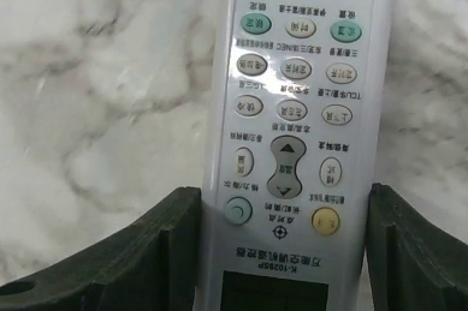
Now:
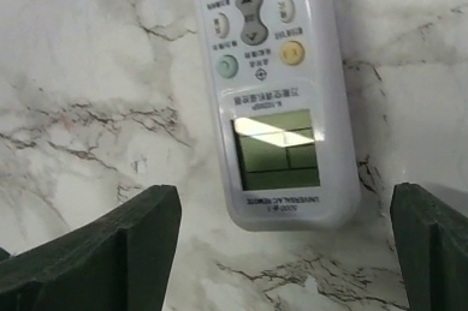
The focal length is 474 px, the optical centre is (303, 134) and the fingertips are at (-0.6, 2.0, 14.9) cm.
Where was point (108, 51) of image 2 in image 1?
[16, 189]
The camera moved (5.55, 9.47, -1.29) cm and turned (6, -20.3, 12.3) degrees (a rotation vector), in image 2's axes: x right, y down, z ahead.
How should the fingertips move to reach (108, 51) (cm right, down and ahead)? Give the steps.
Same point in image 1: (16, 189)
Lens distortion: small
Corrected for the turn = (16, 189) rotated by (-6, 20.3, -12.3) degrees = (228, 267)
Parallax in y = 267 - 51 = 216 px
Pixels from centre = 267 - 134 = 133 px
Depth = (focal length * move down - pixels from centre * move ahead) / parallax = (474 * 9.47 - 133 * (-1.29)) / 216 = (4488.78 - (-171.57)) / 216 = 4660.35 / 216 = 21.6 cm
Right of the camera = (x - centre x) * depth / focal length = (108 - 303) * 21.6 / 474 = -8.9 cm
Down from the camera = (y - centre y) * depth / focal length = (51 - 134) * 21.6 / 474 = -3.8 cm
Offset = (right, down, depth) - fingertips = (-8.9, -3.8, 21.6) - (-0.6, 2.0, 14.9) = (-8.3, -5.8, 6.7) cm
Between the fingers? no
